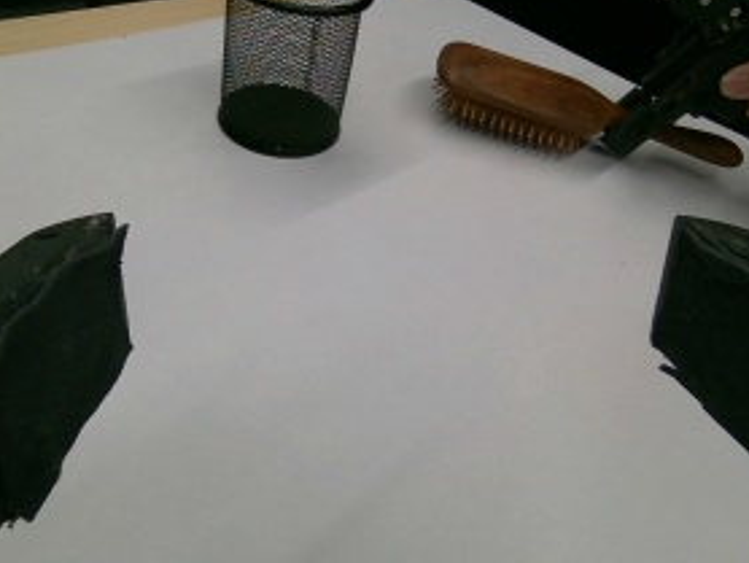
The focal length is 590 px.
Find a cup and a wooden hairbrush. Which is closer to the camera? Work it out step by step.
Cup: at (284, 98), depth ≈ 34.6 cm
Wooden hairbrush: at (513, 98), depth ≈ 41.6 cm
Comparison: 34.6 < 41.6
Answer: cup
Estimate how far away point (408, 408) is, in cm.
25.4
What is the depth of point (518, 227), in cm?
36.8
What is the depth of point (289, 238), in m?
0.320
